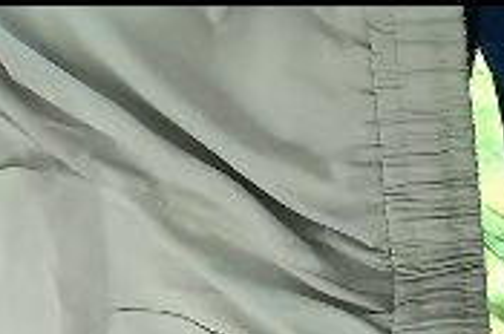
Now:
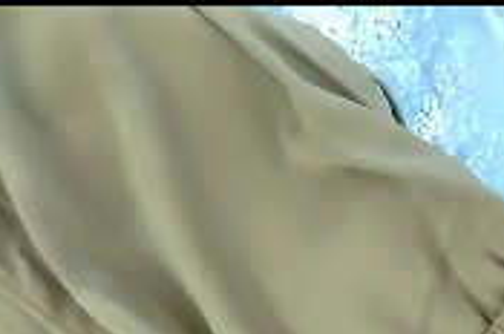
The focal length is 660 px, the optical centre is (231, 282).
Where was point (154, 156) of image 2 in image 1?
[122, 67]
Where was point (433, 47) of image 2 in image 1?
out of view
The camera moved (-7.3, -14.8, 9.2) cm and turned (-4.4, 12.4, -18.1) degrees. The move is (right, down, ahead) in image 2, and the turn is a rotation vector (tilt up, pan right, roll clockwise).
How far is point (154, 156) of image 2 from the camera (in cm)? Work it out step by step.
Match in image 1: (122, 67)
Lens distortion: small
With the camera's turn undone = (122, 67) rotated by (4.4, -12.4, 18.1) degrees = (53, -52)
Disparity in y = -52 - 156 = -208 px
Pixels from centre = -52 - 282 = -334 px
Depth = (focal length * move down - pixels from centre * move ahead) / disparity = (660 * (-14.8) - (-334) * 9.2) / (-208) = (-9768 - (-3072.8)) / (-208) = -6695.2 / (-208) = 32.2 cm
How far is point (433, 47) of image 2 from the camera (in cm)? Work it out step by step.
Match in image 1: out of view, so can't triangulate
Estimated depth ~ 32.3 cm
